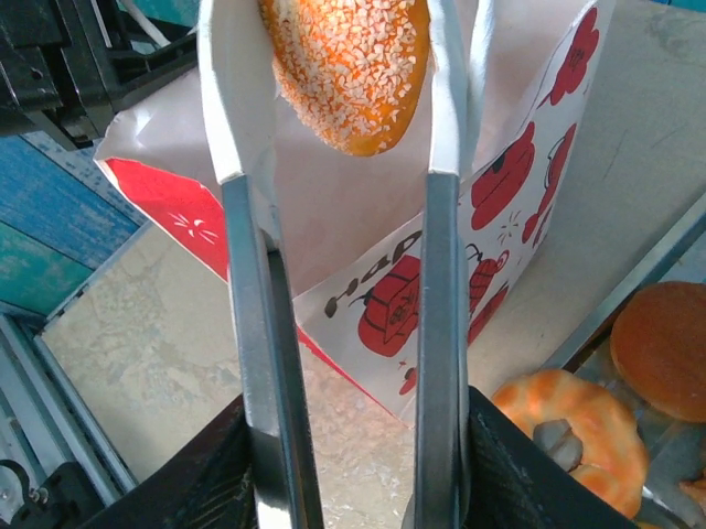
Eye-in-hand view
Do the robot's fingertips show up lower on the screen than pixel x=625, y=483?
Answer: No.
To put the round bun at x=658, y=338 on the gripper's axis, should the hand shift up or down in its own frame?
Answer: Down.
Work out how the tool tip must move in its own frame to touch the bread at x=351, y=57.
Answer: 0.3 centimeters to the left, 6.8 centimeters up and 5.3 centimeters forward.
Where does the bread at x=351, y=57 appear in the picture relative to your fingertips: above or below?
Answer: Above.
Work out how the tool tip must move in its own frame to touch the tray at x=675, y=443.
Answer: 21.7 centimeters to the right, 17.3 centimeters down and 13.5 centimeters forward.
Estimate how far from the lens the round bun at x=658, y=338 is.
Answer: Approx. 28.5 centimeters.
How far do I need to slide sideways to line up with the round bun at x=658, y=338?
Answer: 19.9 centimeters to the right.
